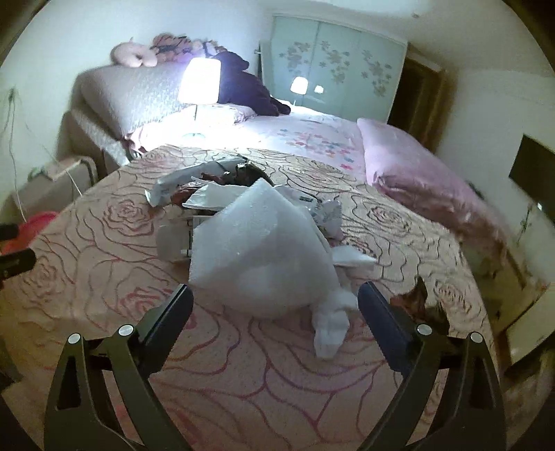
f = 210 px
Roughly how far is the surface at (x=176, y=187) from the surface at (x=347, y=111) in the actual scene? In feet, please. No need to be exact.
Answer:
12
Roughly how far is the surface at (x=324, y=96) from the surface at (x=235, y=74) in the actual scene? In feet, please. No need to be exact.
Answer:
7
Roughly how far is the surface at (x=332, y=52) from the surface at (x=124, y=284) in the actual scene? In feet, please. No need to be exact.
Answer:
13
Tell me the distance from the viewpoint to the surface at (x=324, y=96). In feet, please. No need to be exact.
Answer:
10
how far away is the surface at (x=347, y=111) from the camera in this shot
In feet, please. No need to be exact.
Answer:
10
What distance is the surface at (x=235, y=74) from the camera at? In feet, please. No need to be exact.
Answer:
4
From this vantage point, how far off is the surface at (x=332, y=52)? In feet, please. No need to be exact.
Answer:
8
